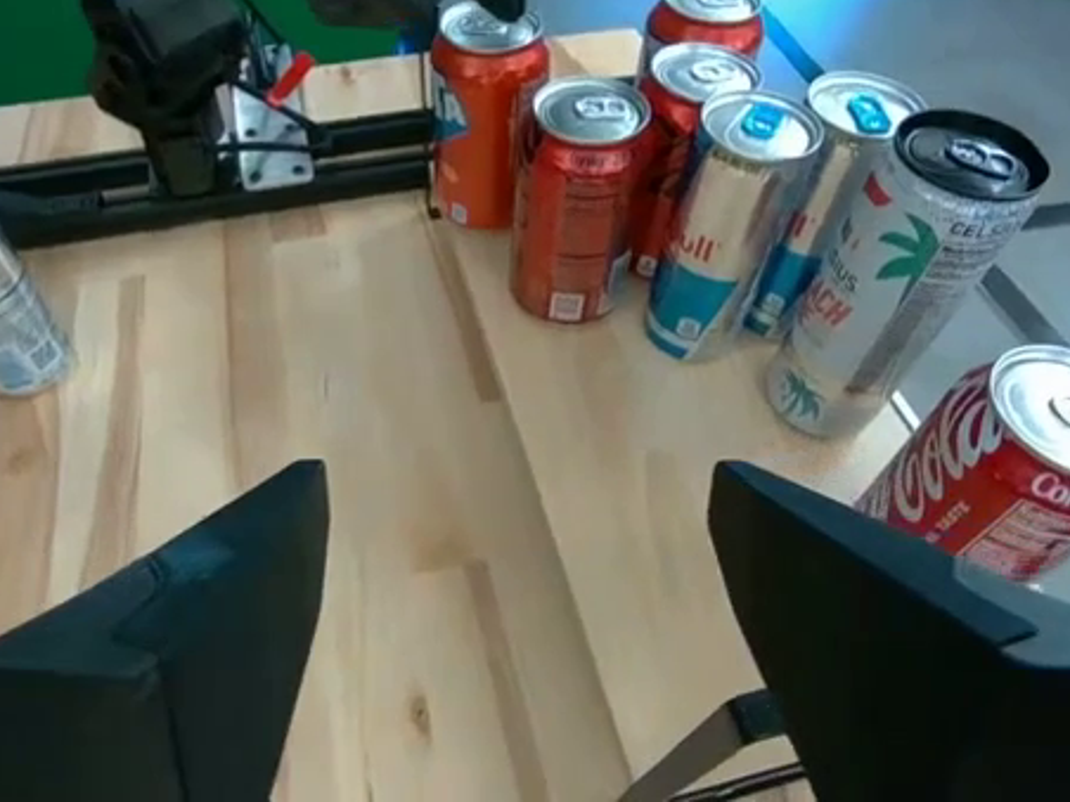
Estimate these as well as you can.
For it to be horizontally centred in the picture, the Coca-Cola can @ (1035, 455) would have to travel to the left.
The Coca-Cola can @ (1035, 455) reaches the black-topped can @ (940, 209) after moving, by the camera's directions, 0.9cm to the left, 8.4cm up and 3.4cm forward.
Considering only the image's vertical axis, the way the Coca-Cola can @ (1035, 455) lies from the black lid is down.
